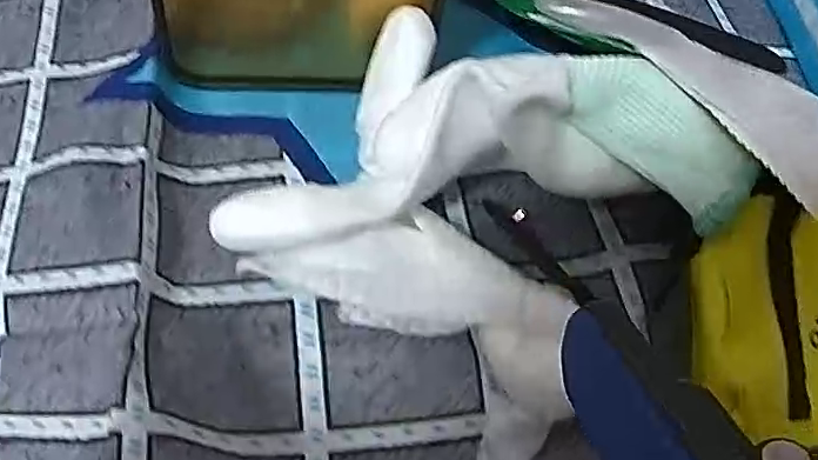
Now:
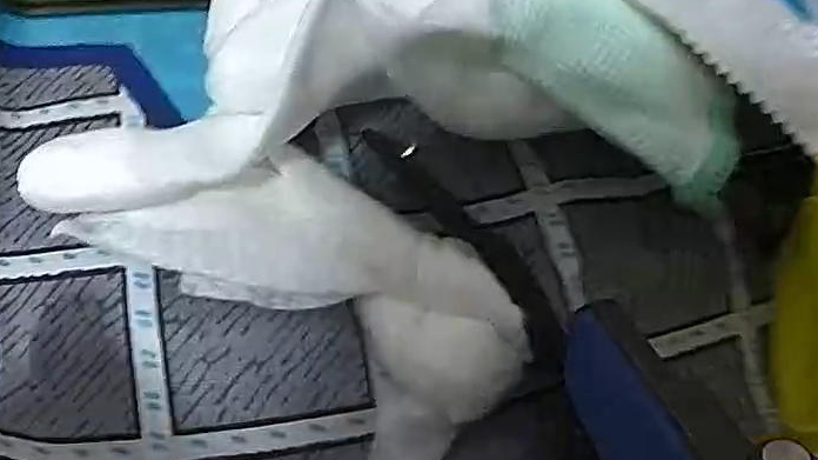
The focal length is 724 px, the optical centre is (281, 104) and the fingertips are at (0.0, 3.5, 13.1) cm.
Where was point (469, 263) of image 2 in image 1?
[565, 302]
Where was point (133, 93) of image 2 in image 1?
[293, 159]
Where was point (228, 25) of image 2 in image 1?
[381, 111]
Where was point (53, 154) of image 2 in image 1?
[242, 207]
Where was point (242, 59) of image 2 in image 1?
[394, 138]
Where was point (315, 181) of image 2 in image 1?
[444, 235]
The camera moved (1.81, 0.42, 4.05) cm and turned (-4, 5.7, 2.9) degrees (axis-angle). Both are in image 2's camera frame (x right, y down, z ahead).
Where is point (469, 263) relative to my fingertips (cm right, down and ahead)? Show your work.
Match in image 1: (565, 302)
Lens distortion: too large to triangulate
Depth by eye ≈ 12.1 cm
Right of the camera ≈ 3.3 cm
Down from the camera ≈ 2.8 cm
From the fingertips = (right, down, depth) − fingertips = (3.3, 2.8, 12.1) − (0.0, 3.5, 13.1) = (3.3, -0.7, -1.0) cm
Would closing now pinch that exact spot? maybe
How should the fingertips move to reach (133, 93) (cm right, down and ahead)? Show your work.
Match in image 1: (293, 159)
Lens distortion: small
Corrected for the turn = (293, 159) rotated by (4, -5.7, -2.9) degrees = (222, 110)
Parallax in x = 222 − 133 = 89 px
Pixels from centre = 222 − 281 = -59 px
Depth = (focal length × move right − pixels from centre × move ahead) / parallax = (724 × 1.81 − (-59) × 4.05) / 89 = (1310.44 − (-238.95)) / 89 = 1549.39 / 89 = 17.4 cm
Right of the camera = (x − centre x) × depth / focal length = (133 − 281) × 17.4 / 724 = -3.6 cm
Down from the camera = (y − centre y) × depth / focal length = (93 − 104) × 17.4 / 724 = -0.3 cm
From the fingertips = (right, down, depth) − fingertips = (-3.6, -0.3, 17.4) − (0.0, 3.5, 13.1) = (-3.6, -3.8, 4.3) cm
Would closing now pinch that exact spot? no
